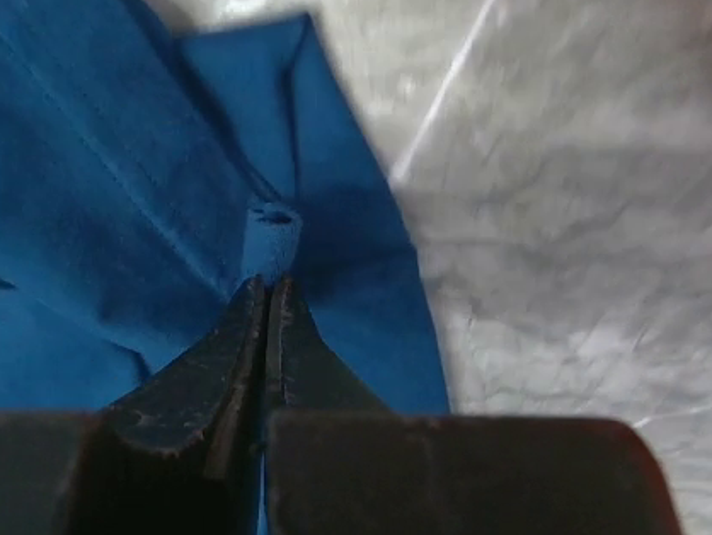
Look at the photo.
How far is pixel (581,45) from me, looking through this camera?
15.2 centimetres
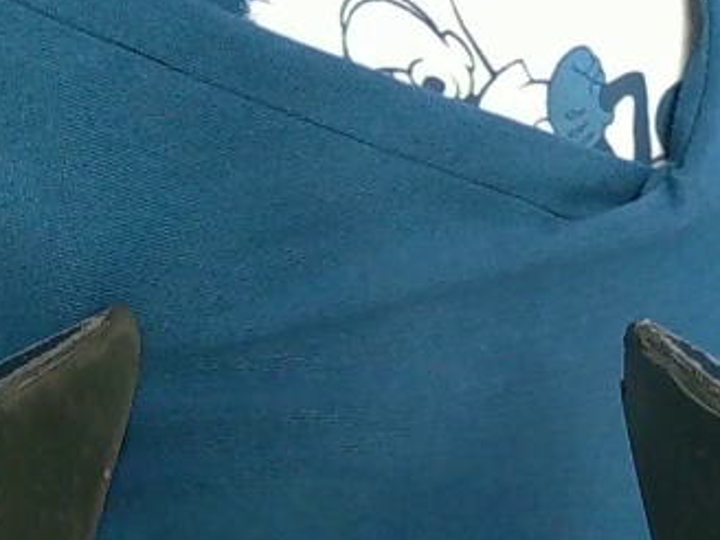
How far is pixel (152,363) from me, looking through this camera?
15.7 centimetres
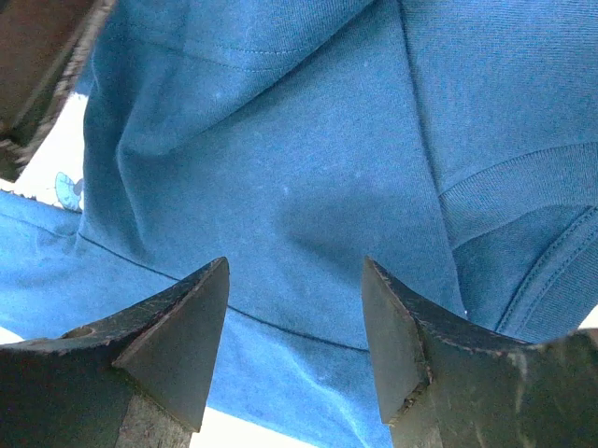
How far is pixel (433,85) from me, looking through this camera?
13.2 centimetres
